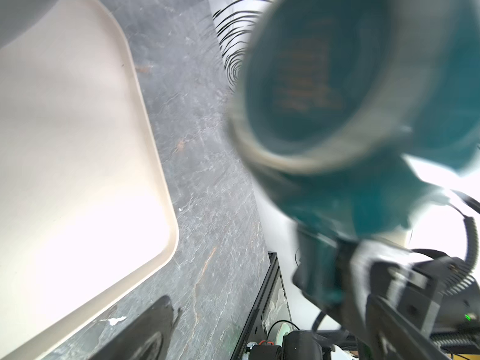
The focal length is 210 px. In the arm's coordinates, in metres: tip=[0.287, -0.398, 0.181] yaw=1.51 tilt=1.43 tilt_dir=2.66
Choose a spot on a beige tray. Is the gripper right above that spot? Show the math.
Beige tray: pixel (78, 226)
Going straight down, the gripper lands at: (33, 319)
Gap right in the picture: about -0.005 m (measured in the arm's xy plane; from this camera angle, the point appears right of the landing spot)
Gap up in the picture: about 0.063 m
Picture right, in the arm's axes = (cos(yaw), sin(yaw)) = (cos(1.51), sin(1.51)) = (0.061, 0.998)
Picture up, in the arm's axes = (-sin(yaw), cos(yaw)) = (-0.998, 0.061)
Move = gap right * picture right + gap up * picture up = -0.005 * (0.061, 0.998) + 0.063 * (-0.998, 0.061) = (-0.063, -0.001) m
New position = tip + move = (0.287, -0.398) + (-0.063, -0.001) = (0.224, -0.399) m
Distance to move = sqrt((-0.063)^2 + (-0.001)^2) = 0.063 m
Lined up (within 0.02 m)? 0.063 >= 0.02, so no
